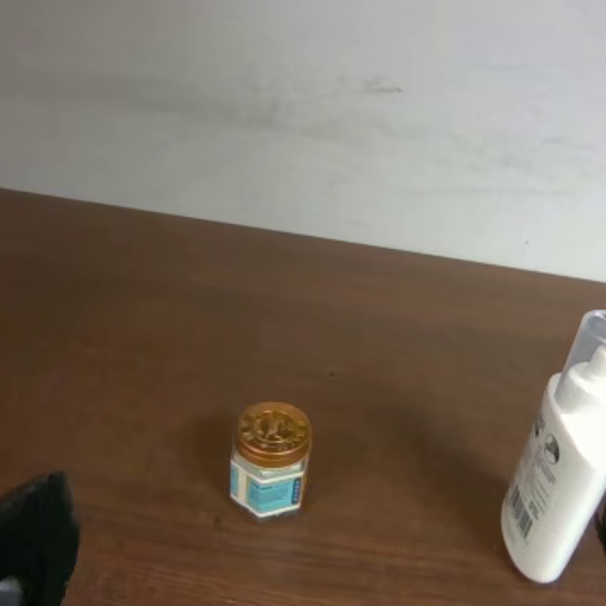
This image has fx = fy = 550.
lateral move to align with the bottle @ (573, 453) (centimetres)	right: 9.8
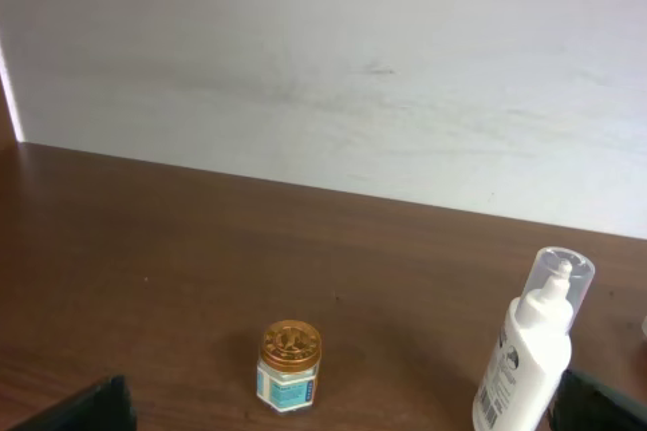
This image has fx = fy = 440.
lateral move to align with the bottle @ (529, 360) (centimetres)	right: 9.8
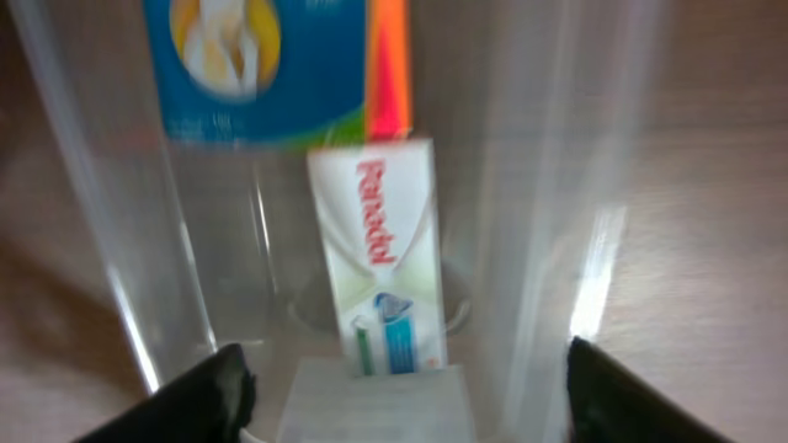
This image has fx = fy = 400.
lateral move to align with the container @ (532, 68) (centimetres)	right: 6.3
